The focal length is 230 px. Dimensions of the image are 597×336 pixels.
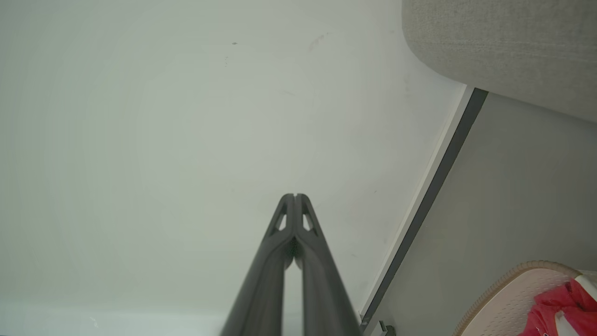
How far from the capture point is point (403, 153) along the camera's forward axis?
603mm

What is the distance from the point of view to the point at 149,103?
496mm

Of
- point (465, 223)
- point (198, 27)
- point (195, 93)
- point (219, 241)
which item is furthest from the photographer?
point (219, 241)

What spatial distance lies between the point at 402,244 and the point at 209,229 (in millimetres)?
646

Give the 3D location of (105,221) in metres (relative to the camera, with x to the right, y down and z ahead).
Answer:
(-0.571, 0.104, 0.661)

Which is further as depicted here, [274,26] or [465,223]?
[465,223]

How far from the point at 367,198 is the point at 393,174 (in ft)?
0.326

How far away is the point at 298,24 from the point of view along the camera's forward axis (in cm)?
43.5

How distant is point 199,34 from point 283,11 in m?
0.168

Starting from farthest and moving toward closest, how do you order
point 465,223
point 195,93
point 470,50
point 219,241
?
point 219,241, point 465,223, point 195,93, point 470,50

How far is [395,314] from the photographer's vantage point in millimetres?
857

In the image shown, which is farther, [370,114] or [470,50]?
[370,114]

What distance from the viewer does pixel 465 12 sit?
0.200 meters

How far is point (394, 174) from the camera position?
63.8 cm

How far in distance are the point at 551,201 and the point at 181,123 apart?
0.761 m

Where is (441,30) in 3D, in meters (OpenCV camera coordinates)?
(0.158, -0.172, 0.240)

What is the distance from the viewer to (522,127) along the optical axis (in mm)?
443

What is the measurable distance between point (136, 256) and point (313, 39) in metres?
0.830

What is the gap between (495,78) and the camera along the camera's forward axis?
218 mm

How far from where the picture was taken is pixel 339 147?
58.2 centimetres

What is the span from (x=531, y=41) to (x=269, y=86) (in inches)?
16.83

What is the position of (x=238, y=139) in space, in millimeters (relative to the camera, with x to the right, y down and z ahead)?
(-144, -116, 555)

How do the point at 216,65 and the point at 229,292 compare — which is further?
the point at 229,292
